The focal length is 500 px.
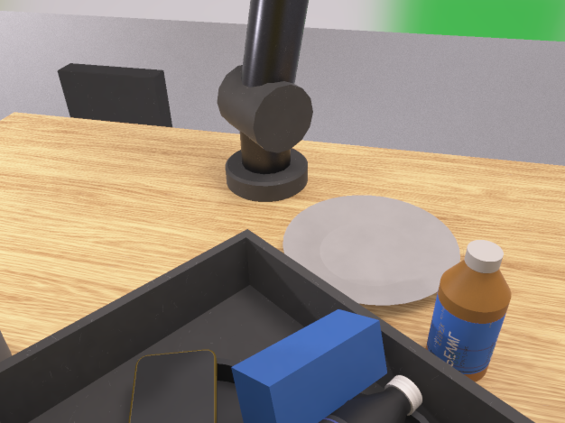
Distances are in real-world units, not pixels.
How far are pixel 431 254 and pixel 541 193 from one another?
258 millimetres

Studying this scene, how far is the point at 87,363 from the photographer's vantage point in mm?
481

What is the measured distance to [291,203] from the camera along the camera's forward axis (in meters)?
0.752

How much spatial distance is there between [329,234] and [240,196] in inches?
6.27

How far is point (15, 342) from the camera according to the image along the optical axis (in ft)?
1.783

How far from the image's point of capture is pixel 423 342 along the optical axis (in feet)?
1.738

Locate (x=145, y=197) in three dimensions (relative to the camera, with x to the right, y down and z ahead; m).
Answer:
(-0.209, -0.022, 0.774)

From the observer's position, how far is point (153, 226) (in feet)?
2.330

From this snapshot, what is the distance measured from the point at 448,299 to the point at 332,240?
24.2cm

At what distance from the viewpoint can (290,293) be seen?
54.1 centimetres

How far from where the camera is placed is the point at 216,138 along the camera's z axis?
93.4 centimetres

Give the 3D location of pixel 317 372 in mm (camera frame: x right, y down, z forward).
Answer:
(26, 120, 374)

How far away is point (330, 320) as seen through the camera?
0.433 meters

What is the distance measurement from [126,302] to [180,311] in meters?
0.071

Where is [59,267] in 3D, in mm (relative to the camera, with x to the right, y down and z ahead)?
(-282, 71, 643)

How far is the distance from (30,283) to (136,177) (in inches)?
10.21

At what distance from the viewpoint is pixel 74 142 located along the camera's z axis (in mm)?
929

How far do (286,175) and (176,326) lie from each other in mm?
297
